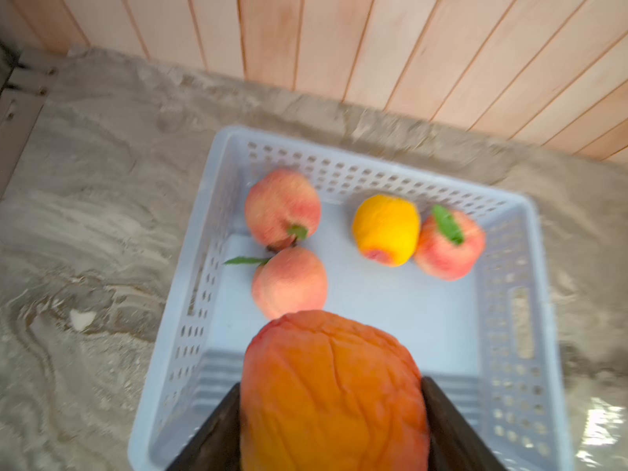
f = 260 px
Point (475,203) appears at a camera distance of 293 millimetres.
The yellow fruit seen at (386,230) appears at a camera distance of 260 millimetres.
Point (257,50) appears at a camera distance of 324 millimetres.
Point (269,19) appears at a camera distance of 292 millimetres.
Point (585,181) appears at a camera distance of 407 millimetres.
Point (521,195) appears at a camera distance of 276 millimetres.
